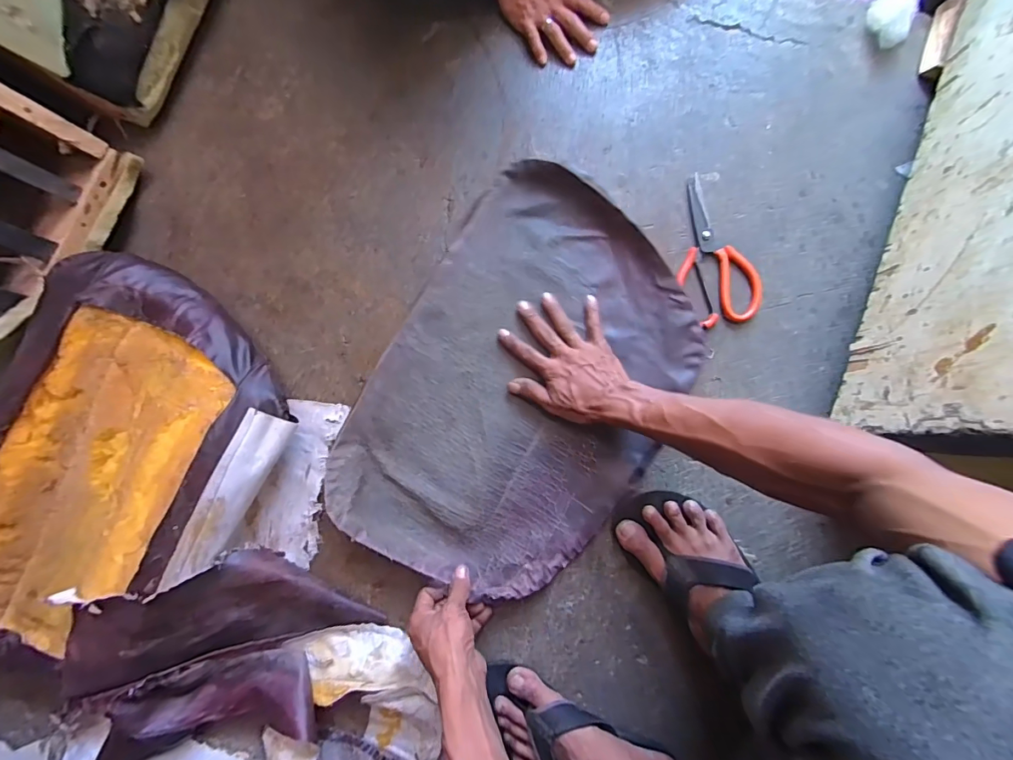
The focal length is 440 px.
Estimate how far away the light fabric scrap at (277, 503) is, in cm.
53.4
